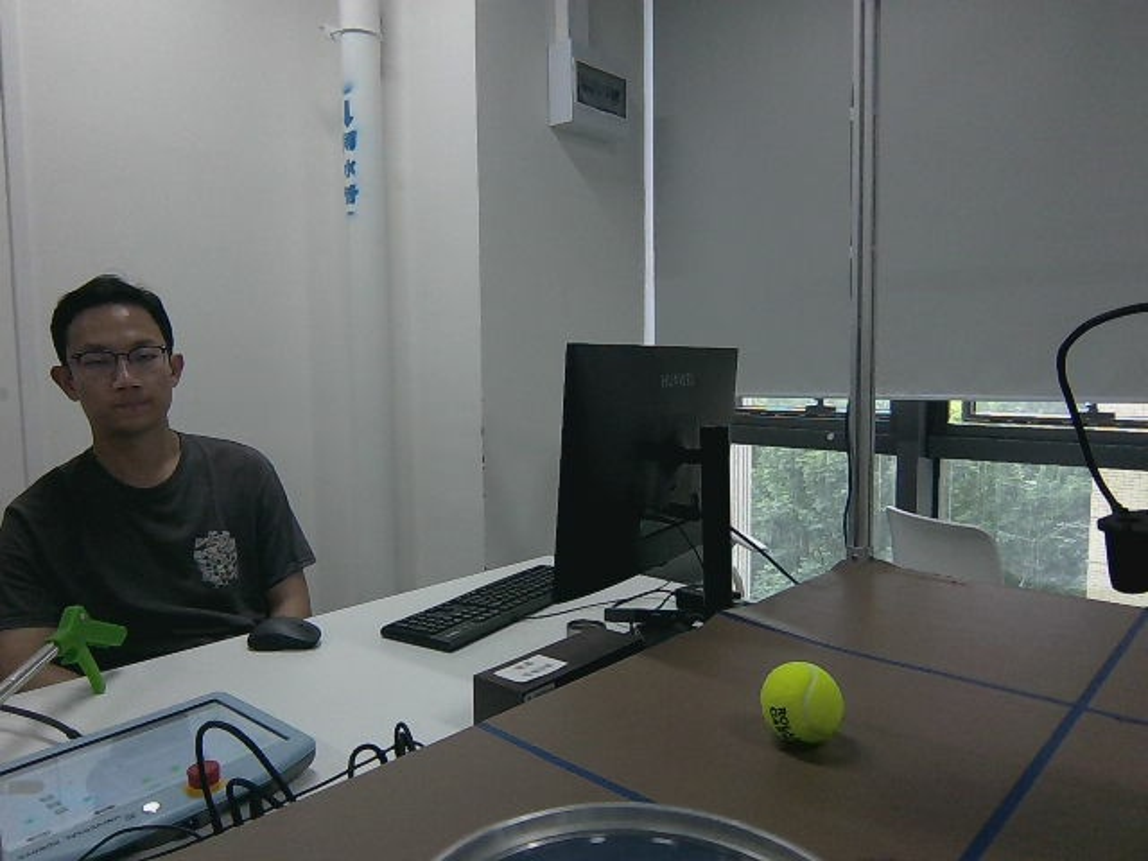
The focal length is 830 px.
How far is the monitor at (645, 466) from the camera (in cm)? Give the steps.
Actual size ≈ 31.3 cm
Edges: (642, 572), (650, 346)
Size in the image = √((650 − 642)² + (572 − 346)²) = 226 px
Depth = focal length × actual size ÷ size in the image = 830 × 31.3 ÷ 226 = 115.0 cm
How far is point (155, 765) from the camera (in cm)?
83.6
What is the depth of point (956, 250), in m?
2.217
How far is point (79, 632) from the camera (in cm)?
107.1
